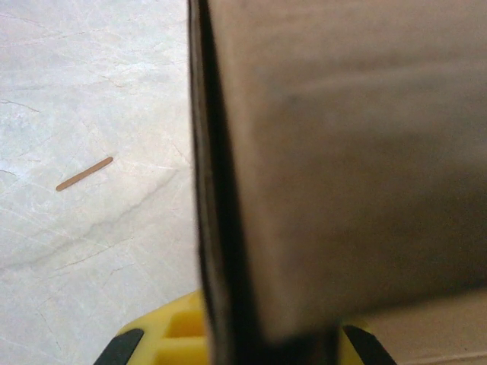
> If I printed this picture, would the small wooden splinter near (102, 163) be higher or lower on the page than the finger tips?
Higher
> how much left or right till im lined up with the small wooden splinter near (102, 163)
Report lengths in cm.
Left by 9.3 centimeters
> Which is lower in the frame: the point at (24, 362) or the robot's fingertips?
The point at (24, 362)
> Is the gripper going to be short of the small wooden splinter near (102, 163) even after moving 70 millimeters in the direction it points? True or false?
True
